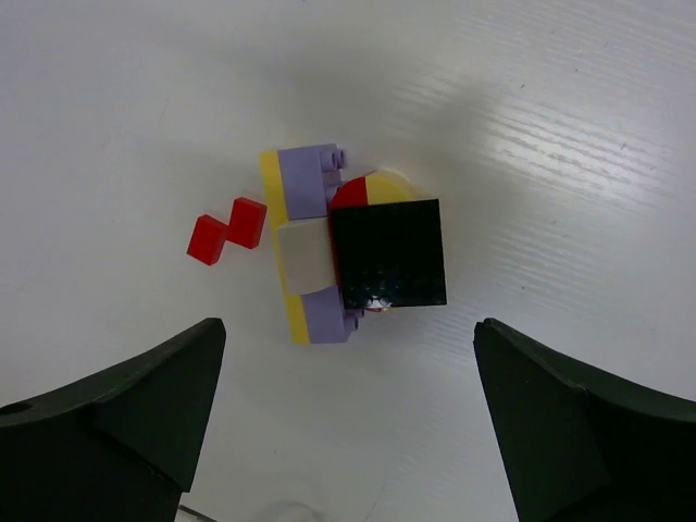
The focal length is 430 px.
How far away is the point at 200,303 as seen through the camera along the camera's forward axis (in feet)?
0.85

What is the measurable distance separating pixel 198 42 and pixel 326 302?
0.15 meters

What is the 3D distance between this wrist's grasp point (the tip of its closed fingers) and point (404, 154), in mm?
100

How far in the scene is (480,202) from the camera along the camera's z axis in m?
0.21

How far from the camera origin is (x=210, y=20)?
0.688 feet

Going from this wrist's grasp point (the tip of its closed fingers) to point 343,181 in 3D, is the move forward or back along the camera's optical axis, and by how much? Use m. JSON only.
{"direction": "forward", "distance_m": 0.069}

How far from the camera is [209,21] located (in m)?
0.21

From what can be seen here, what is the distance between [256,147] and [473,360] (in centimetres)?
16.3

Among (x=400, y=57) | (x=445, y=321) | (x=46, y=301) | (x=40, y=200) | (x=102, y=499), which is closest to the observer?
(x=102, y=499)

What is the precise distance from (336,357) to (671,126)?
0.648 feet

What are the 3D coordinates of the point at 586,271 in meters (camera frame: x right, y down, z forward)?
(0.112, 0.002, 0.206)

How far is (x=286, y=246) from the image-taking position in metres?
0.19

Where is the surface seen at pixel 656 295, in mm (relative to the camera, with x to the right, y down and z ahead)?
(144, 14, 202)

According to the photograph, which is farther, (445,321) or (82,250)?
(82,250)

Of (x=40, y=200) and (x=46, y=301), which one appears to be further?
(x=46, y=301)

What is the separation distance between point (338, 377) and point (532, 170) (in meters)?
0.15

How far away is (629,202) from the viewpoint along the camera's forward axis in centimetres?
19.4

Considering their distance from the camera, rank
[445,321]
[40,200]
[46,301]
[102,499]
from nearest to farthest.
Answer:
[102,499]
[445,321]
[40,200]
[46,301]

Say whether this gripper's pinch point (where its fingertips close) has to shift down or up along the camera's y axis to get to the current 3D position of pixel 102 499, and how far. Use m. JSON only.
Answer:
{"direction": "down", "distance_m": 0.021}

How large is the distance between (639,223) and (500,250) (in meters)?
0.06

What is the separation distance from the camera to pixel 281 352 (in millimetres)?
257

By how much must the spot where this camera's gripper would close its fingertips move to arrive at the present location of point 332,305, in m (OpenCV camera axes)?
(-0.008, -0.003, 0.054)

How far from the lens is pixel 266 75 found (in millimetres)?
212

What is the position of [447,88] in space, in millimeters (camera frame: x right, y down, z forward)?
(42, -82, 196)

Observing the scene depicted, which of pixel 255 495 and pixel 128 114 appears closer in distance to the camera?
pixel 128 114

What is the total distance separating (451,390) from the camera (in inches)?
9.47

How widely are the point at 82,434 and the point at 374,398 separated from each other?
7.72 inches
